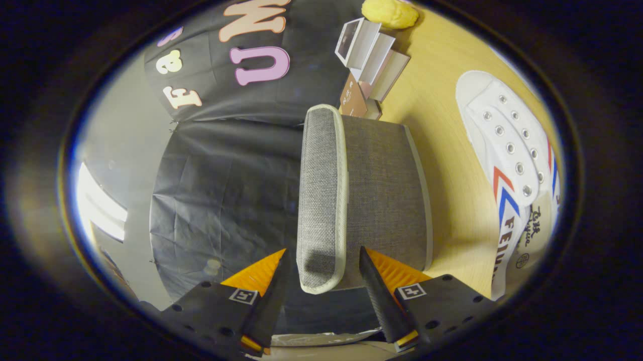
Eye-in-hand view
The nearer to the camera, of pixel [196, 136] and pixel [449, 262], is pixel [449, 262].
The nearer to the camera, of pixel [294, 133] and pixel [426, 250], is pixel [426, 250].
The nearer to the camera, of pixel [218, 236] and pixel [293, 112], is pixel [218, 236].
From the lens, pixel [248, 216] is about 85.6 cm away.
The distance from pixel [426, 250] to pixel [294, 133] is 100.4 cm.
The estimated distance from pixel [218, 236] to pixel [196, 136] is 87.0 cm.
